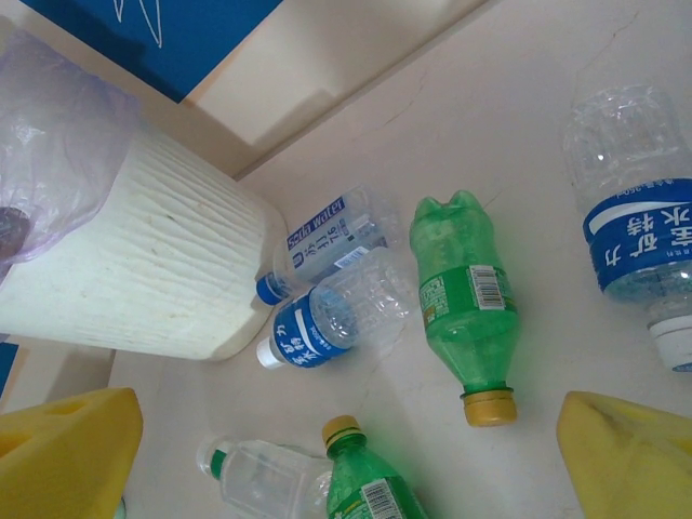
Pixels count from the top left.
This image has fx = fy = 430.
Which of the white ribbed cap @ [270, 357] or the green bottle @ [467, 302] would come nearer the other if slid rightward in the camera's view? the white ribbed cap
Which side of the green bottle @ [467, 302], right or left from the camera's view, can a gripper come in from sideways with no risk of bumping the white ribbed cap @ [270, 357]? right
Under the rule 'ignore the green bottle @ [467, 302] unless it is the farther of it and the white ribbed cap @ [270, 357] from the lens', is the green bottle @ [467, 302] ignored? yes
